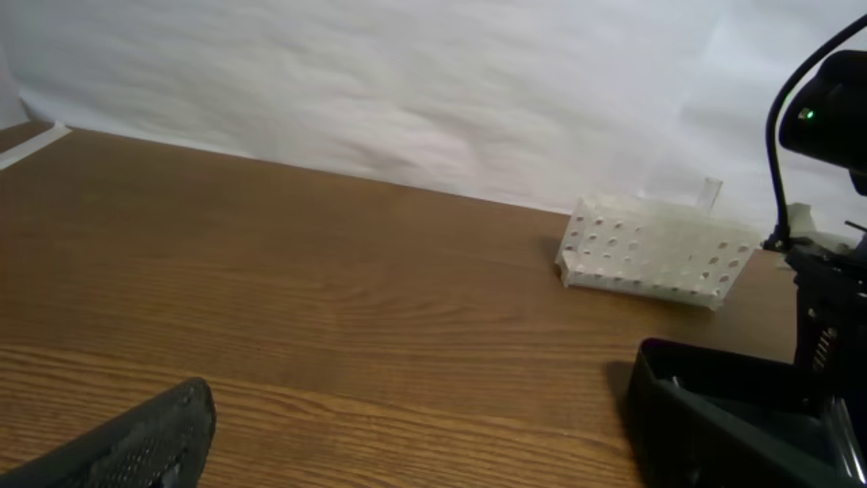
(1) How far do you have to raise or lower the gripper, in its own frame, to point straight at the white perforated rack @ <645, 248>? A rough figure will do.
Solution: 14 cm down.
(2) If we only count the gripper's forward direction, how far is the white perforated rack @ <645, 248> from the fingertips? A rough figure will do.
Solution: Roughly 35 cm.
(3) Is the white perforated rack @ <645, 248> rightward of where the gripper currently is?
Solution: Yes.
